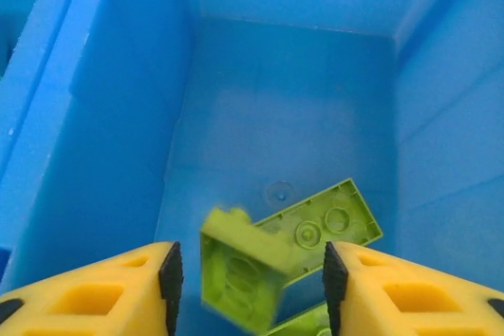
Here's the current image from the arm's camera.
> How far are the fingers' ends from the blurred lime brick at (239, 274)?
approx 2.4 inches
